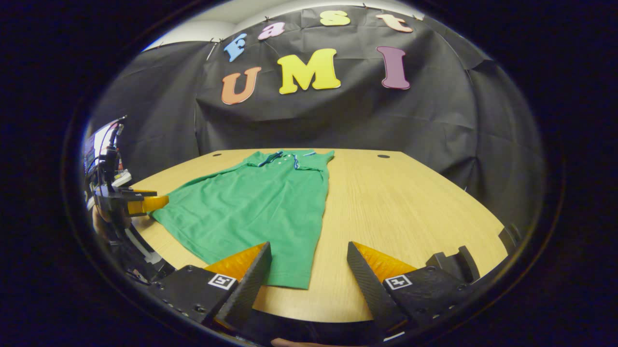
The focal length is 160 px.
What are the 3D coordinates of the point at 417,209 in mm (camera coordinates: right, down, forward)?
(193, 64, 225)

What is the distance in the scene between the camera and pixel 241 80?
2.447 ft

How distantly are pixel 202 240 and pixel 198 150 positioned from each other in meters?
1.060

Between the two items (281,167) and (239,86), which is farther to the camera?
(239,86)

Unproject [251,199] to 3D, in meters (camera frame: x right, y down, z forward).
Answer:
(-0.121, 0.050, 0.295)

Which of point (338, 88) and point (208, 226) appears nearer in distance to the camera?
point (208, 226)

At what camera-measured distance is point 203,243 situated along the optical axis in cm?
16.9

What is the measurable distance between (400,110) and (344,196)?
0.644m

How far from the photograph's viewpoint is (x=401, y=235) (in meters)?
0.174

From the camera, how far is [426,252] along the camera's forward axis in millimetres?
132

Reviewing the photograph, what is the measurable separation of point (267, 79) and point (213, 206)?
0.858 meters

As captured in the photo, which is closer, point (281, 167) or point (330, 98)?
point (281, 167)

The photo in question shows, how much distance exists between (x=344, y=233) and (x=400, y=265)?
0.116m

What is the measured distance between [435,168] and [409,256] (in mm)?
688

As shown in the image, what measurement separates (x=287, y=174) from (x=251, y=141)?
2.037 ft

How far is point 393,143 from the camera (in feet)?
2.282

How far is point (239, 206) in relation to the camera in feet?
0.889

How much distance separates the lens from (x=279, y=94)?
73.7 cm

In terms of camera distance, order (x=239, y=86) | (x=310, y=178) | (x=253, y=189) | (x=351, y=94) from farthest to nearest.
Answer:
(x=239, y=86), (x=351, y=94), (x=310, y=178), (x=253, y=189)

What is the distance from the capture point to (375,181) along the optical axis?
35.2 centimetres

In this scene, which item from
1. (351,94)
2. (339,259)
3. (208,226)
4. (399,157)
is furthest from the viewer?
(351,94)

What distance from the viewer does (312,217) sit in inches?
9.16

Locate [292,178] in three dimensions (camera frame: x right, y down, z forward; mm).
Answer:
(-48, 0, 402)
